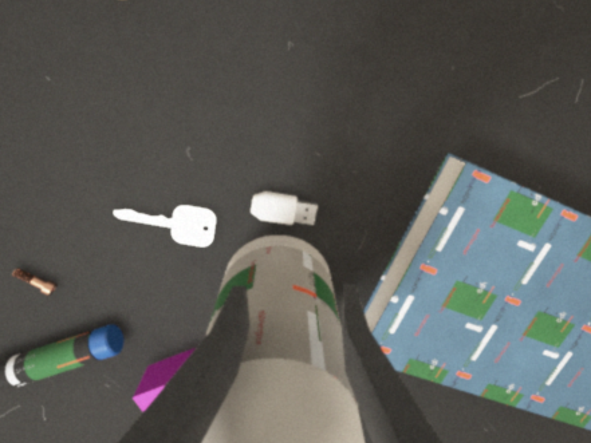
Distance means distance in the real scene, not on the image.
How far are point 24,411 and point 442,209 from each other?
299mm

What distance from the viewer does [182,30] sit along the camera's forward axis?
0.637ft

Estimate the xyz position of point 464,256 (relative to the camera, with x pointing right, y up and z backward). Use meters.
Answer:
(0.094, -0.019, -0.213)

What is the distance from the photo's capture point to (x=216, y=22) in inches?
7.60

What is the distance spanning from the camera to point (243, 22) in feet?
0.63

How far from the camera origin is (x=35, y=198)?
0.23 m

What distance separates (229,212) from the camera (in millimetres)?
229

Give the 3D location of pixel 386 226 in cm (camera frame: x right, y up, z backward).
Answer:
(5.6, -0.3, -23.4)

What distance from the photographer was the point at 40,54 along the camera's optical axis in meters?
0.20

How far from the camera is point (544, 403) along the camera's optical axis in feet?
0.83

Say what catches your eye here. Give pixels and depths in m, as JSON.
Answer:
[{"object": "bottle", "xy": [280, 407], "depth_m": 0.118}, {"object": "plug", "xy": [283, 209], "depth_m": 0.220}, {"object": "marker", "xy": [44, 362], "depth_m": 0.243}, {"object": "bolt", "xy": [36, 281], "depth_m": 0.237}, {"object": "key", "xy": [180, 224], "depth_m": 0.228}, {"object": "book", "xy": [531, 300], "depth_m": 0.225}]

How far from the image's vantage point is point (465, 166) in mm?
195
